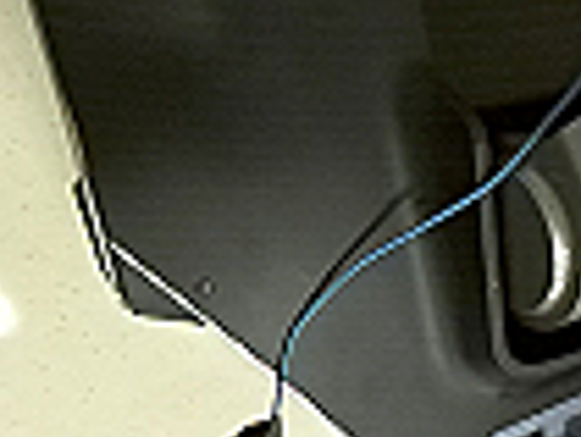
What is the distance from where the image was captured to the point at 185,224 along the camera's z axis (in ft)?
1.027

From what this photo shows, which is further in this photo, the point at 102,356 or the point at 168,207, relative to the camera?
the point at 102,356

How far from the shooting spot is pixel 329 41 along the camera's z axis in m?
0.316

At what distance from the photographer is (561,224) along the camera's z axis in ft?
0.859

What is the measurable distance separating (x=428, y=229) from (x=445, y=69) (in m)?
0.123

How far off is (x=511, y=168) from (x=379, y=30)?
122 millimetres

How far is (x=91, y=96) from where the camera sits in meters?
0.304

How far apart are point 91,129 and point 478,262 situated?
0.245 meters

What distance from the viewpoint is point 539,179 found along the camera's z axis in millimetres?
270

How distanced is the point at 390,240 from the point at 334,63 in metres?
0.118

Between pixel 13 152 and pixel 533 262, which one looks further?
pixel 13 152

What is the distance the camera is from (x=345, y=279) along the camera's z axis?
31.9 cm

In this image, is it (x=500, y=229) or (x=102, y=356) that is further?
(x=102, y=356)

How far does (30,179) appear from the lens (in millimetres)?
562

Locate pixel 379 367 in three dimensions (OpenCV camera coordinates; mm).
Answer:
(60, 101, 331)

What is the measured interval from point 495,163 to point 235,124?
0.520 feet

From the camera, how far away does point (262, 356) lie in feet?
1.044

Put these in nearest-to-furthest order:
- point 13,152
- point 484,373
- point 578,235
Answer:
point 578,235 < point 484,373 < point 13,152

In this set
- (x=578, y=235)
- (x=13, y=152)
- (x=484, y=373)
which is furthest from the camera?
(x=13, y=152)

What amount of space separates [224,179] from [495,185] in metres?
0.163

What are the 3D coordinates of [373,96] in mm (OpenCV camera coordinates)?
(53, -78, 319)

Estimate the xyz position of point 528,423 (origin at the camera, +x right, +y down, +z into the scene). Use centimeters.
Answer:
(18.2, 15.8, 36.3)

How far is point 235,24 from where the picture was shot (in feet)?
1.020
